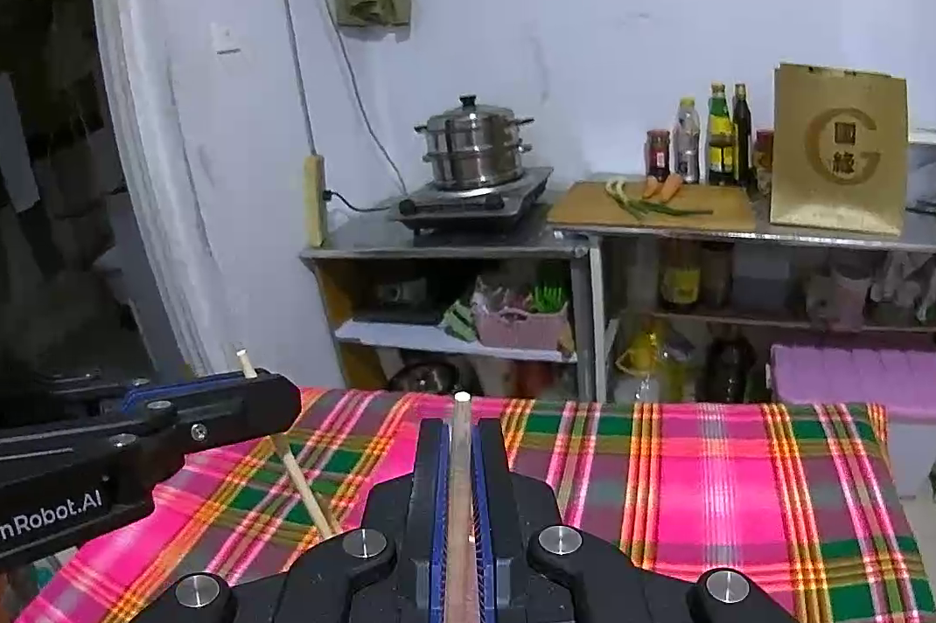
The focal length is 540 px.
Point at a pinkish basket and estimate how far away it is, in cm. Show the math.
Pixel: (508, 327)
Endpoints: (476, 331), (566, 327)
Apparent size = √((566 - 476)² + (331 - 327)²) = 90 px
Physical size ≈ 21.7 cm
Distance = focal length · physical size / apparent size = 540 · 21.7 / 90 = 130.2 cm
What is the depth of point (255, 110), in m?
1.185
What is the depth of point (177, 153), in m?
1.050
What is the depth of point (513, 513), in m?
0.087
